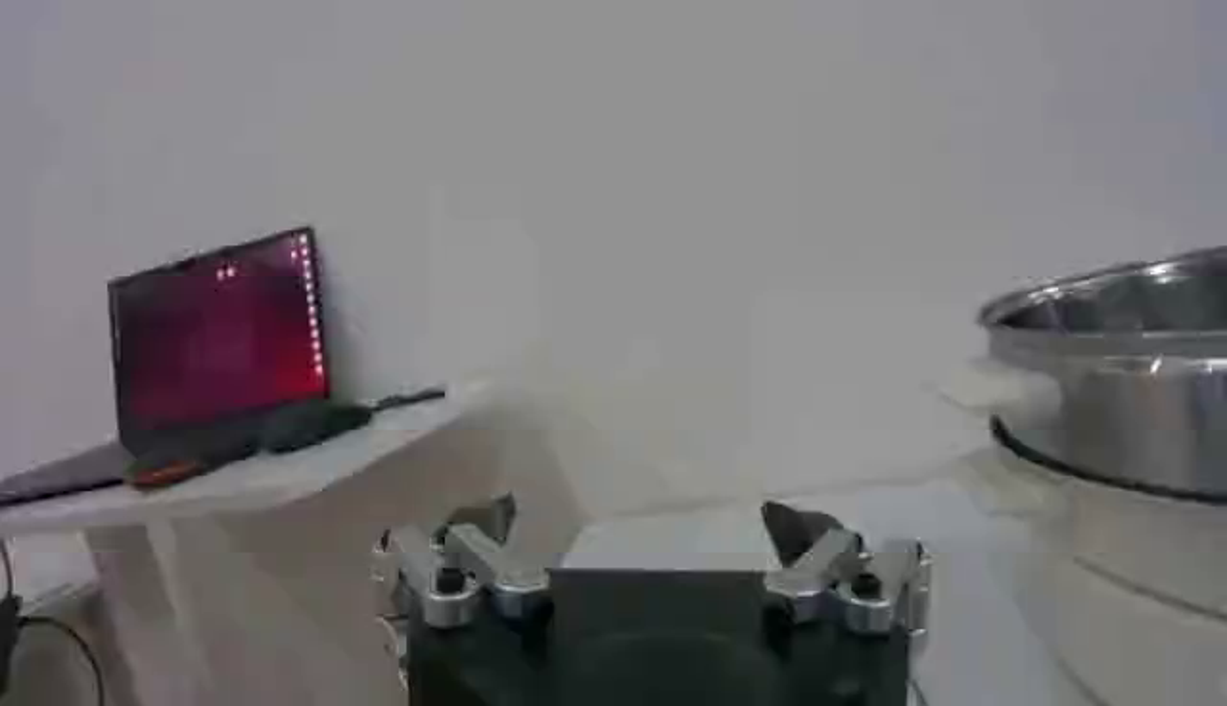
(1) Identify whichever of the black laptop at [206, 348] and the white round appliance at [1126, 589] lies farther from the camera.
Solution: I'd go with the black laptop.
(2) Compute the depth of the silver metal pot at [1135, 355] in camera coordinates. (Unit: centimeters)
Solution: I'd estimate 27.3 cm.
